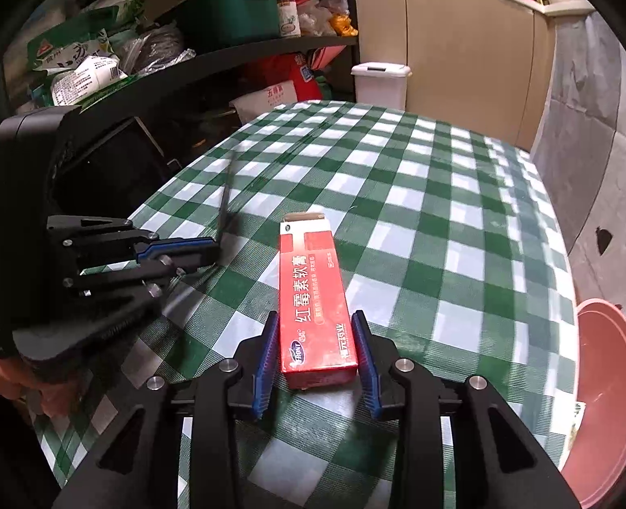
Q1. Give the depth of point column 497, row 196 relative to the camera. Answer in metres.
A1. 0.212 metres.

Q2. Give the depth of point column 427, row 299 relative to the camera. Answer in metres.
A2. 0.149 metres.

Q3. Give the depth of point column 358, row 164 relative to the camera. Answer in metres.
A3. 0.263 metres.

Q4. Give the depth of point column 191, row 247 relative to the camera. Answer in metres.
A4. 0.151 metres.

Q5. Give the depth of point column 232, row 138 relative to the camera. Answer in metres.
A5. 0.356 metres.

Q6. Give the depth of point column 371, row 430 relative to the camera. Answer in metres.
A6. 0.103 metres.

